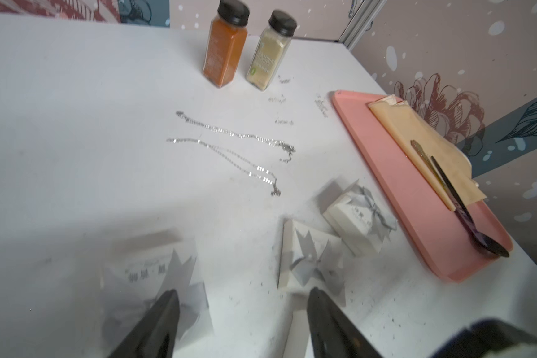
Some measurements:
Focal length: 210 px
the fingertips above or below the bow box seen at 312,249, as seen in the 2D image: Below.
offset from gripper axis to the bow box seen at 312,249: 8.1 cm right, then 8.6 cm down.
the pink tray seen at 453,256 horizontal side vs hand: Right.
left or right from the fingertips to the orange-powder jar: Left.
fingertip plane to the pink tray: 19.4 cm.
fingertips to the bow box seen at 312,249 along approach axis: 11.9 cm.
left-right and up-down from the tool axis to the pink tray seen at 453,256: 35.0 cm right, then 17.2 cm down.
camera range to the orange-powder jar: 28.7 cm.
